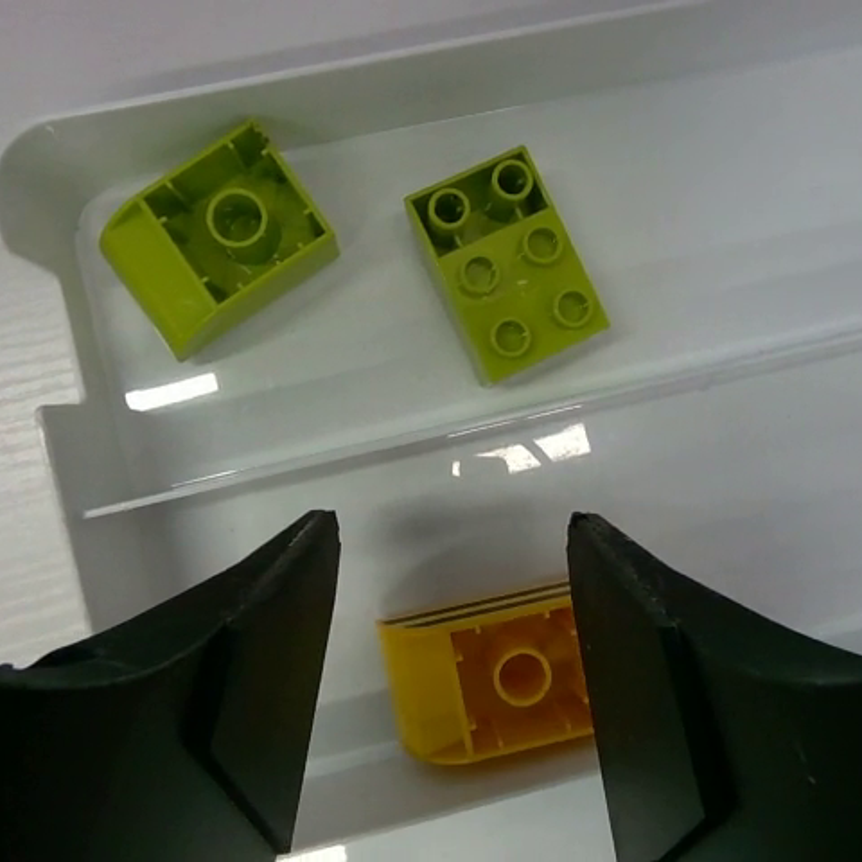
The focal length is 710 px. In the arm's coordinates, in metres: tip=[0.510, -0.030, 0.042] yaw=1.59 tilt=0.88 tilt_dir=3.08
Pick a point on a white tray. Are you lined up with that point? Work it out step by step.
White tray: at (789, 189)
Spot straight below the gripper: (439, 512)
Error right in the image ≈ 0.094 m
Error up in the image ≈ 0.084 m
Image right, in the arm's axes = (cos(yaw), sin(yaw)) = (cos(1.59), sin(1.59)) = (-0.019, 1.000)
Image up, in the arm's axes = (-sin(yaw), cos(yaw)) = (-1.000, -0.019)
Move = error right × image right + error up × image up = 0.094 × (-0.019, 1.000) + 0.084 × (-1.000, -0.019) = (-0.086, 0.092) m
Goal = tip + move = (0.510, -0.030) + (-0.086, 0.092) = (0.424, 0.062) m
Distance to move = √((-0.086)² + 0.092²) = 0.126 m
Lined up (within 0.02 m)? 0.126 ≥ 0.02, so no
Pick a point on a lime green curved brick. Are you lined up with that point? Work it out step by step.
Lime green curved brick: at (227, 232)
Spot straight below the gripper: (439, 512)
Error right in the image ≈ -0.049 m
Error up in the image ≈ 0.065 m
Image right, in the arm's axes = (cos(yaw), sin(yaw)) = (cos(1.59), sin(1.59)) = (-0.019, 1.000)
Image up, in the arm's axes = (-sin(yaw), cos(yaw)) = (-1.000, -0.019)
Move = error right × image right + error up × image up = -0.049 × (-0.019, 1.000) + 0.065 × (-1.000, -0.019) = (-0.064, -0.050) m
Goal = tip + move = (0.510, -0.030) + (-0.064, -0.050) = (0.446, -0.080) m
Distance to move = √((-0.064)² + (-0.050)²) = 0.081 m
Lined up (within 0.02 m)? 0.081 ≥ 0.02, so no
